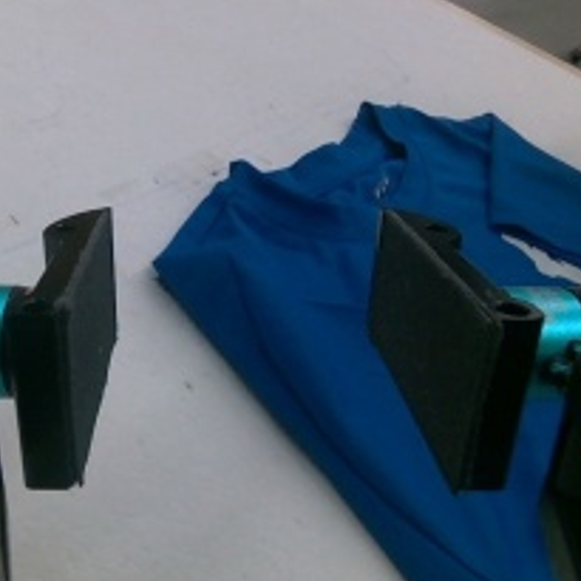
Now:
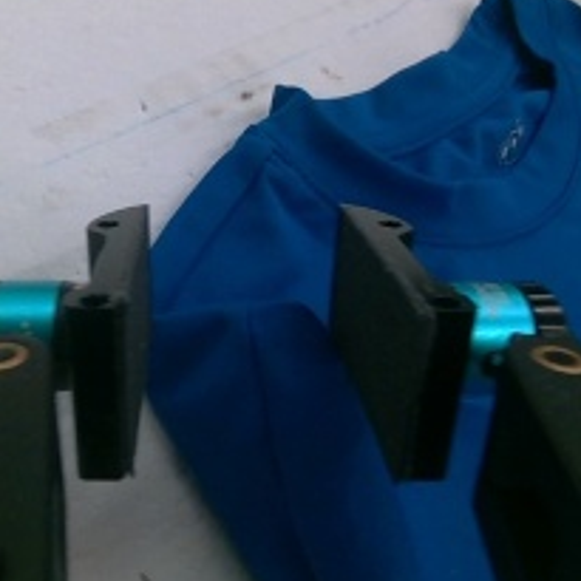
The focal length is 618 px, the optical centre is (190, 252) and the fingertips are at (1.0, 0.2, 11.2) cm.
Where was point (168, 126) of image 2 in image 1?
[171, 190]
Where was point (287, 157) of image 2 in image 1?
[240, 194]
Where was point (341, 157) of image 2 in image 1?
[271, 194]
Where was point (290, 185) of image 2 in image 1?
[243, 208]
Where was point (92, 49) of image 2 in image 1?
[123, 154]
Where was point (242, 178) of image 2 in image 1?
[215, 206]
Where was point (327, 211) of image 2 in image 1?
[268, 223]
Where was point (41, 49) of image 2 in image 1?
[95, 156]
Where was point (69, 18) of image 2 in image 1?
[108, 139]
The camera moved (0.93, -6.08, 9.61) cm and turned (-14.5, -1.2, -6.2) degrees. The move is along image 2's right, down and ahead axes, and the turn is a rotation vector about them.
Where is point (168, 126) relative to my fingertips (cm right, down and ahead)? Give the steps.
Same point in image 1: (171, 190)
Lens distortion: small
With the camera's turn undone = (171, 190) rotated by (14.5, 1.2, 6.2) degrees = (199, 24)
Parallax in y = 24 - 126 = -102 px
Pixels from centre = 24 - 252 = -228 px
Depth = (focal length · move down - pixels from centre · move ahead) / parallax = (618 · (-6.08) - (-228) · 9.61) / (-102) = (-3757.44 - (-2191.08)) / (-102) = -1566.36 / (-102) = 15.4 cm
Right of the camera = (x - centre x) · depth / focal length = (168 - 190) · 15.4 / 618 = -0.5 cm
Down from the camera = (y - centre y) · depth / focal length = (126 - 252) · 15.4 / 618 = -3.1 cm
Offset = (right, down, depth) - fingertips = (-0.5, -3.1, 15.4) - (1.0, 0.2, 11.2) = (-1.5, -3.3, 4.2) cm
Would closing now pinch that exact spot? no
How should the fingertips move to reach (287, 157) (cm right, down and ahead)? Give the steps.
Same point in image 1: (240, 194)
Lens distortion: small
With the camera's turn undone = (240, 194) rotated by (14.5, 1.2, 6.2) degrees = (272, 36)
Parallax in y = 36 - 157 = -121 px
Pixels from centre = 36 - 252 = -216 px
Depth = (focal length · move down - pixels from centre · move ahead) / parallax = (618 · (-6.08) - (-216) · 9.61) / (-121) = (-3757.44 - (-2075.76)) / (-121) = -1681.68 / (-121) = 13.9 cm
Right of the camera = (x - centre x) · depth / focal length = (287 - 190) · 13.9 / 618 = 2.2 cm
Down from the camera = (y - centre y) · depth / focal length = (157 - 252) · 13.9 / 618 = -2.1 cm
Offset = (right, down, depth) - fingertips = (2.2, -2.1, 13.9) - (1.0, 0.2, 11.2) = (1.2, -2.3, 2.7) cm
Would closing now pinch that exact spot? no
